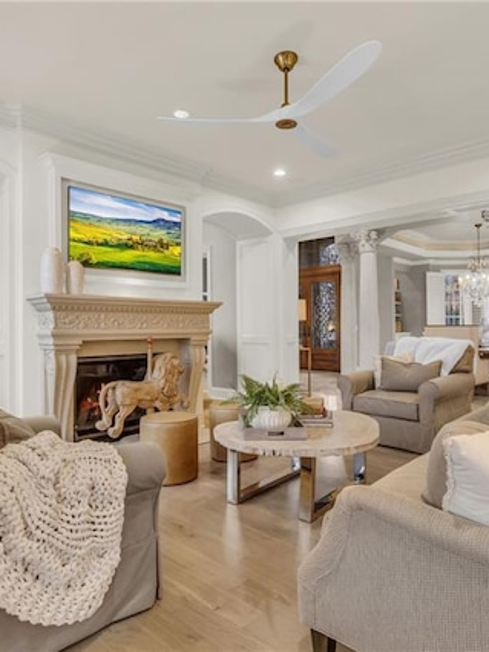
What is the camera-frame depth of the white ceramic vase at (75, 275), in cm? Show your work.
Edge pixels: (76, 260), (76, 294)
True size parallel to the image plane ≈ 27.1 cm
Apparent size = 294 - 260 = 34 px
Focal length ≈ 460 px
Depth = focal length × true size / apparent size = 460 × 27.1 / 34 = 366.6 cm
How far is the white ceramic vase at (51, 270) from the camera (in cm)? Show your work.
Edge pixels: (52, 246), (51, 294)
True size parallel to the image plane ≈ 36.1 cm
Apparent size = √((52 - 51)² + (294 - 246)²) = 48 px
Depth = focal length × true size / apparent size = 460 × 36.1 / 48 = 346.0 cm
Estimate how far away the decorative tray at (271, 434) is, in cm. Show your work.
Edge pixels: (243, 434), (307, 433)
True size parallel to the image plane ≈ 34.4 cm
Apparent size = √((307 - 243)² + (434 - 433)²) = 64 px
Depth = focal length × true size / apparent size = 460 × 34.4 / 64 = 247.2 cm
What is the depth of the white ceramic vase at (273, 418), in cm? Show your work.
Edge pixels: (250, 418), (292, 420)
True size parallel to the image plane ≈ 23.3 cm
Apparent size = √((292 - 250)² + (420 - 418)²) = 42 px
Depth = focal length × true size / apparent size = 460 × 23.3 / 42 = 255.2 cm
